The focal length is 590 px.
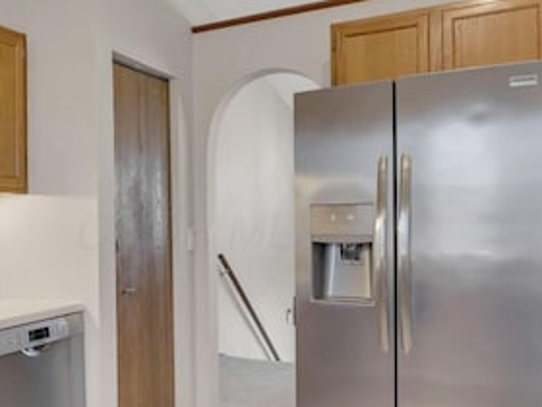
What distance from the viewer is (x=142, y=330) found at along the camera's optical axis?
3.02m

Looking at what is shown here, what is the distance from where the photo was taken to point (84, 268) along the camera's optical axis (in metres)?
2.61

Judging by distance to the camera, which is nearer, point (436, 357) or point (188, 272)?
point (436, 357)

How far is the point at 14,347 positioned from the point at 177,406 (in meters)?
1.36

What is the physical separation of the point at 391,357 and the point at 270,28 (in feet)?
6.46

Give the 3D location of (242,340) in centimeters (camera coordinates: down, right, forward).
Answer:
(136, -30, 576)

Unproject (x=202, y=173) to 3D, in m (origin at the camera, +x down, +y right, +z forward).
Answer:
(-0.18, -0.42, 3.49)

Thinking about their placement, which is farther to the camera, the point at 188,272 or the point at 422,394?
the point at 188,272

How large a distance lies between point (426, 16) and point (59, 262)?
2.03m

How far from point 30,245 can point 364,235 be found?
62.4 inches

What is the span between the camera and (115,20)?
2.79 metres

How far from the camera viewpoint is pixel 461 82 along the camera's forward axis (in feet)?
7.51

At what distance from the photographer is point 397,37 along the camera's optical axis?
2.82 metres

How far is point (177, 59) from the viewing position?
337 centimetres

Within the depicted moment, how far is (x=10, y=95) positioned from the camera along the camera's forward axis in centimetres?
266

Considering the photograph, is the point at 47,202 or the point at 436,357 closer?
the point at 436,357

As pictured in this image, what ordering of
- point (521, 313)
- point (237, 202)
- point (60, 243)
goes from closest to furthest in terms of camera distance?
point (521, 313)
point (60, 243)
point (237, 202)

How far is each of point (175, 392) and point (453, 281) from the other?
5.93ft

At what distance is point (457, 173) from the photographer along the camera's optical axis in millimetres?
2287

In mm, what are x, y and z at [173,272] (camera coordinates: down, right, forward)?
(401, -577, 3334)

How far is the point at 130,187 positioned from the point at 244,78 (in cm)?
99

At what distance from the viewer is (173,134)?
338cm

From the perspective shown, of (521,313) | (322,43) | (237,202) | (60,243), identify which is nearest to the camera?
(521,313)
